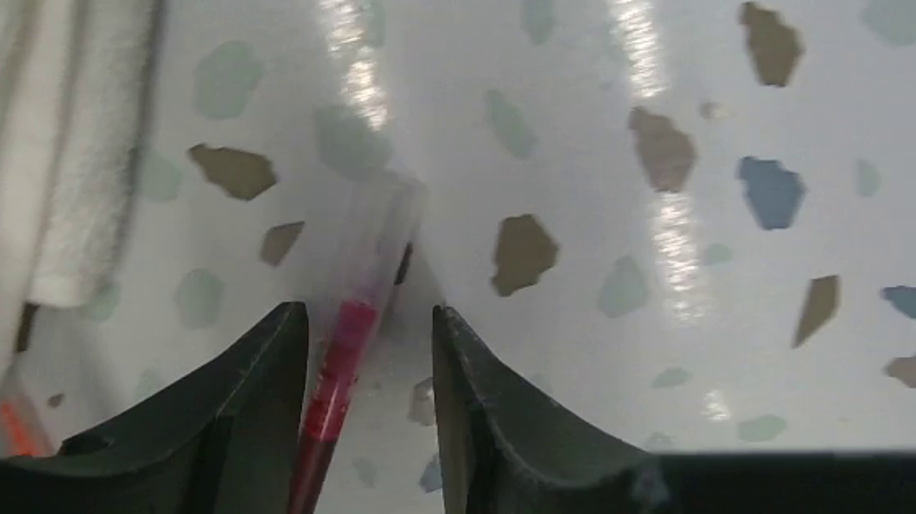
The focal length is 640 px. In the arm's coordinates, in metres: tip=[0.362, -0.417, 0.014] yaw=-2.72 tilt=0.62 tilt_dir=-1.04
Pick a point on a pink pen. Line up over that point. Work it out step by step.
Pink pen: pixel (384, 214)
Going straight down, the gripper lands at: (369, 314)
Gap right in the image ≈ 0.003 m
Gap up in the image ≈ 0.024 m
Image right, in the arm's axes = (cos(yaw), sin(yaw)) = (cos(-2.72), sin(-2.72)) = (-0.912, -0.409)
Image up, in the arm's axes = (-sin(yaw), cos(yaw)) = (0.409, -0.912)
Move = gap right · image right + gap up · image up = 0.003 · (-0.912, -0.409) + 0.024 · (0.409, -0.912) = (0.007, -0.023) m
Goal = tip + move = (0.362, -0.417) + (0.007, -0.023) = (0.369, -0.440) m
Length of the move = √(0.007² + (-0.023)²) = 0.024 m
Lined up already (within 0.02 m)? 0.024 ≥ 0.02, so no
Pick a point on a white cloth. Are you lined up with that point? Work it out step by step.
White cloth: pixel (13, 35)
Going straight down, the gripper lands at: (369, 314)
Gap right in the image ≈ -0.067 m
Gap up in the image ≈ 0.063 m
Image right, in the arm's axes = (cos(yaw), sin(yaw)) = (cos(-2.72), sin(-2.72)) = (-0.912, -0.409)
Image up, in the arm's axes = (-sin(yaw), cos(yaw)) = (0.409, -0.912)
Move = gap right · image right + gap up · image up = -0.067 · (-0.912, -0.409) + 0.063 · (0.409, -0.912) = (0.087, -0.030) m
Goal = tip + move = (0.362, -0.417) + (0.087, -0.030) = (0.449, -0.447) m
Length of the move = √(0.087² + (-0.030)²) = 0.092 m
Lined up (within 0.02 m)? 0.092 ≥ 0.02, so no
